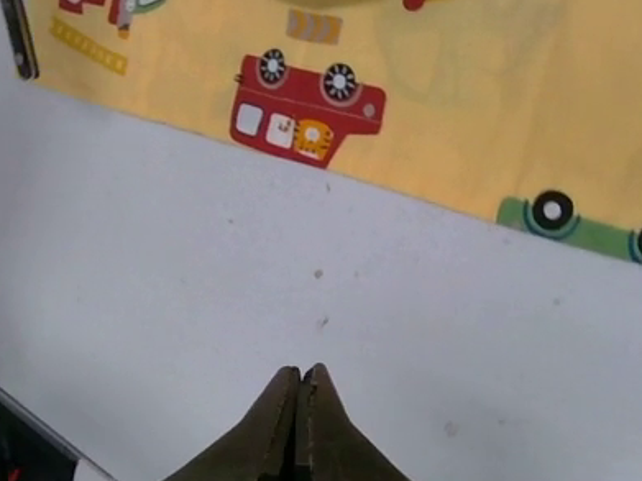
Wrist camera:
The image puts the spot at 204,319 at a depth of 0.41 m.
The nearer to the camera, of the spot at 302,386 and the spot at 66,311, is the spot at 302,386.
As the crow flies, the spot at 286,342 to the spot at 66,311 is 0.21 m.
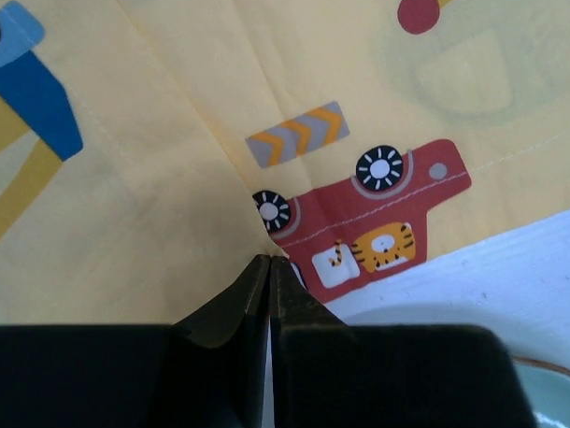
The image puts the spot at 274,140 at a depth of 0.14 m.
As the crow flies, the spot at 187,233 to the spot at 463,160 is 0.11 m.
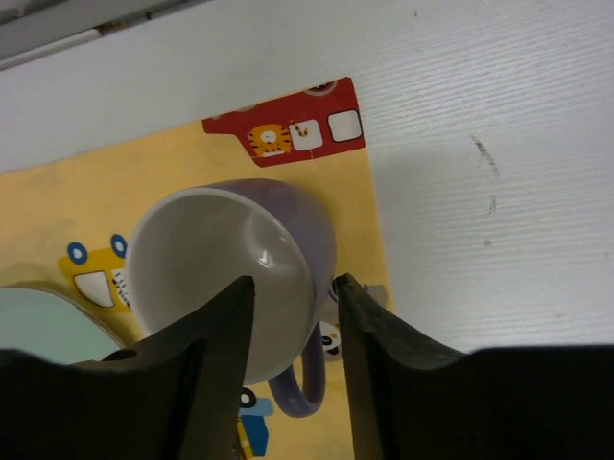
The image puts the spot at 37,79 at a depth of 0.26 m.
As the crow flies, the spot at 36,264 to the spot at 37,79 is 0.14 m.
